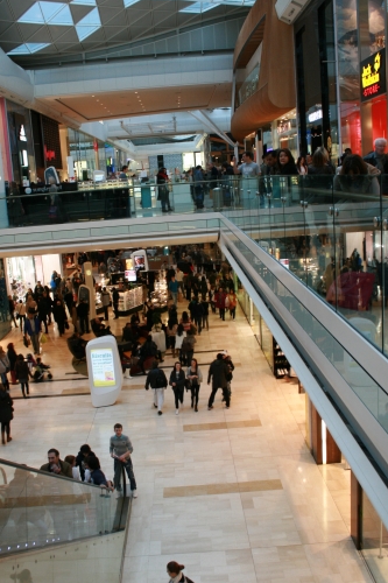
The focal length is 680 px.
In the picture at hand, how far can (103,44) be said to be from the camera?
112ft

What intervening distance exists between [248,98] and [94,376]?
1472 cm

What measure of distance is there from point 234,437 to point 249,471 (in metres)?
1.68

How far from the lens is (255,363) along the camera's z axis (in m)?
19.5

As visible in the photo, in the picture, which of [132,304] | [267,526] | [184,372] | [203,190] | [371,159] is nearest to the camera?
[371,159]

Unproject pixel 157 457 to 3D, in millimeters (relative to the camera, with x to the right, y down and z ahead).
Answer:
(-713, 3276, 13376)

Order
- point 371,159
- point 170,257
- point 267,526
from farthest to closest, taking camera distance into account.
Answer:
point 170,257
point 267,526
point 371,159

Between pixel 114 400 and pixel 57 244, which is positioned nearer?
pixel 114 400

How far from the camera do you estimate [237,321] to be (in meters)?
25.8

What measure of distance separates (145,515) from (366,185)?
7957mm

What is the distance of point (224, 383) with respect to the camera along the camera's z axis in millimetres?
15761

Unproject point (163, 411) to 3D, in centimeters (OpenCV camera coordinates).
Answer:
(-72, 285, 1618)

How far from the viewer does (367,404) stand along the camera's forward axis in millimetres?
5087

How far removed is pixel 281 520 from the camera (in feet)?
34.9

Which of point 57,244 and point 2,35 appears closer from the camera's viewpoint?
point 57,244

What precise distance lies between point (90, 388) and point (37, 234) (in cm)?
708

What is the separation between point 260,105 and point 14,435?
48.9 feet

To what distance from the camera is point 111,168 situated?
6286 centimetres

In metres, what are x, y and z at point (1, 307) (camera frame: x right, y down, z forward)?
(-7.44, 0.61, 26.12)

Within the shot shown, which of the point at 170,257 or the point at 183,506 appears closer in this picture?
the point at 183,506

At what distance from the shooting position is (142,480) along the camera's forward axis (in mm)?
12377

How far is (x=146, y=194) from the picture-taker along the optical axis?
22360 millimetres

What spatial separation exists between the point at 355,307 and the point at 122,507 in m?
7.23
